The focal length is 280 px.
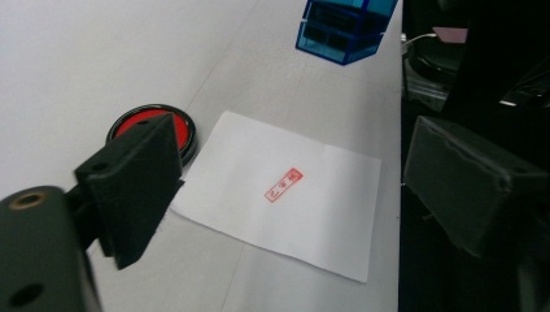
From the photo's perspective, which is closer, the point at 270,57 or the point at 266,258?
the point at 266,258

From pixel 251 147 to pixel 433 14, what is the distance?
0.92 m

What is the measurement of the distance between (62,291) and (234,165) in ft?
0.61

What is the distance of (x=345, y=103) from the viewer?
11.25 inches

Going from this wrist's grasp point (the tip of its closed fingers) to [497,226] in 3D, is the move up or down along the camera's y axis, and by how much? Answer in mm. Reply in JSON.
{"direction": "down", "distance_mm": 21}

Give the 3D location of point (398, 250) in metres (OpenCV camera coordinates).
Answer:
(0.090, 0.068, 0.204)

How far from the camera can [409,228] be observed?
22.3 cm

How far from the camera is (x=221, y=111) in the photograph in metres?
0.26

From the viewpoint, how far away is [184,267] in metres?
0.18

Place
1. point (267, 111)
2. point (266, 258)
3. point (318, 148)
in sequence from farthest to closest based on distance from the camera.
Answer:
point (267, 111), point (318, 148), point (266, 258)

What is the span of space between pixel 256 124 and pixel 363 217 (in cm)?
12.1

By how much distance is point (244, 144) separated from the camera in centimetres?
24.1

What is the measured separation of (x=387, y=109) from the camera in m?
0.29

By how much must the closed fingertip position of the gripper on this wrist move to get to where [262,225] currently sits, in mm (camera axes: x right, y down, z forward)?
(-14, 55, 95)

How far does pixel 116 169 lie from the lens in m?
0.07

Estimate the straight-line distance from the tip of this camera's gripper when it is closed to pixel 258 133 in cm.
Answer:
14.5

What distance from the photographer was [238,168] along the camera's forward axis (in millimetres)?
228

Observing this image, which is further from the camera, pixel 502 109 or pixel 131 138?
pixel 502 109

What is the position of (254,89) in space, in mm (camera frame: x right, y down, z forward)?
(-20, -67, 283)

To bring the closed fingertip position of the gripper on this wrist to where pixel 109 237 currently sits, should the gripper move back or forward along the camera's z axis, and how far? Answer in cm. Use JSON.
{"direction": "back", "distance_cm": 3.7}

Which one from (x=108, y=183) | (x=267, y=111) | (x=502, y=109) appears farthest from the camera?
(x=502, y=109)

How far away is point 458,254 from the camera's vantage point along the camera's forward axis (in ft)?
0.71

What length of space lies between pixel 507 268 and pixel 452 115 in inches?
6.47

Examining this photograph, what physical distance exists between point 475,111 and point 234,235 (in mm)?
285

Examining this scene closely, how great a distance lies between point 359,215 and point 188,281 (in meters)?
0.13

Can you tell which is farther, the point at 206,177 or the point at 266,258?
the point at 206,177

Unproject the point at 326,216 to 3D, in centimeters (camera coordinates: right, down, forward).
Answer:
(3.8, 4.5, 21.2)
